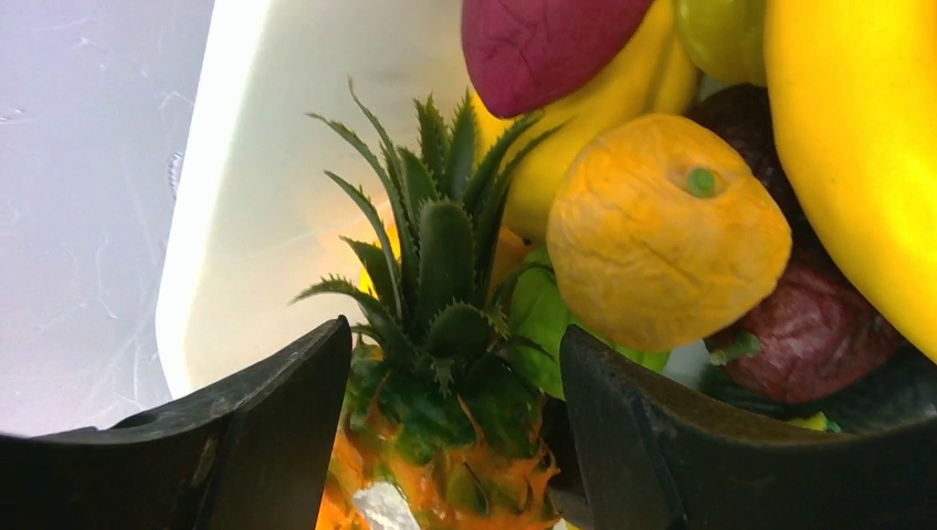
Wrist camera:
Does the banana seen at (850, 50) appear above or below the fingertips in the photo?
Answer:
above
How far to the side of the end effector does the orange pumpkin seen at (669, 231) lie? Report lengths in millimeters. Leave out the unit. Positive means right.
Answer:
47
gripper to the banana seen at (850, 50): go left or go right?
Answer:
right
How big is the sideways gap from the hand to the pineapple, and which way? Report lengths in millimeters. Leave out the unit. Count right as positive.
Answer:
-4
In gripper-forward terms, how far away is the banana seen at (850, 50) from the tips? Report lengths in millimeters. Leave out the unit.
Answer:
14
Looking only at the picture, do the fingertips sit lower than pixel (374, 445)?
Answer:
no
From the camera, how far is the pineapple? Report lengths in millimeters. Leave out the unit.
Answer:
143
